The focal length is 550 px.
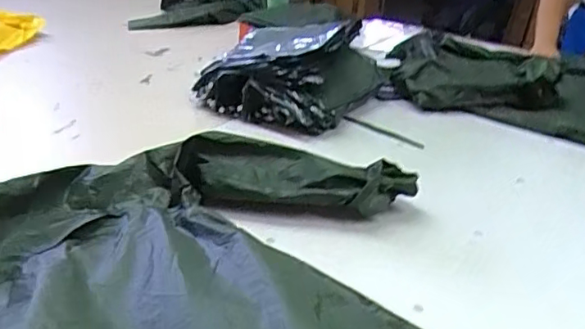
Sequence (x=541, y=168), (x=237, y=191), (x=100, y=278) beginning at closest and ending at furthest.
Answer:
(x=100, y=278) → (x=237, y=191) → (x=541, y=168)

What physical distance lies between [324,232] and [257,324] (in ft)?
0.932

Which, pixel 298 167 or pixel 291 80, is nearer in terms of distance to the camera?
pixel 298 167

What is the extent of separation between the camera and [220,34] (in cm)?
201.8

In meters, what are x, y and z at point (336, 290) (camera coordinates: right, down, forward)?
(0.056, 0.160, 0.703)

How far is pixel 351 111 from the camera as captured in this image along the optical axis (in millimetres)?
1288

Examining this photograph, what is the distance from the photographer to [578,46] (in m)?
1.774

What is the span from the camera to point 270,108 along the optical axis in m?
1.191

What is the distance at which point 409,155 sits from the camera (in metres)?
1.103

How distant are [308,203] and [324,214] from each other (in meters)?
0.032

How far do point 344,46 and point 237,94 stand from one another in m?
0.294

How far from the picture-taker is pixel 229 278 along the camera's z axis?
2.315 ft

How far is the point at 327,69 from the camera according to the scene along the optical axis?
49.32 inches

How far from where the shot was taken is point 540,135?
4.072ft

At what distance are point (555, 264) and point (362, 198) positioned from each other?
30.0 cm

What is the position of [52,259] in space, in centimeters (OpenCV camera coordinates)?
(-32.9, 12.9, 75.2)

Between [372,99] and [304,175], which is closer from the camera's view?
[304,175]

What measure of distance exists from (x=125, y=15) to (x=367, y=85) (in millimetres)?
948

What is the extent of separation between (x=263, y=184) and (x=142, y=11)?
1.199 metres

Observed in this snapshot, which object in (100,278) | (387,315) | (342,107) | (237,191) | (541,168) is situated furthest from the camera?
(342,107)

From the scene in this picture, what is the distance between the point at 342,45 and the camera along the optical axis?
1.303 m

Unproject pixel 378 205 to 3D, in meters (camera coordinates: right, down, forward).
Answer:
(0.138, 0.065, 0.895)

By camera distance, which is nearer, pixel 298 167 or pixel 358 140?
pixel 298 167
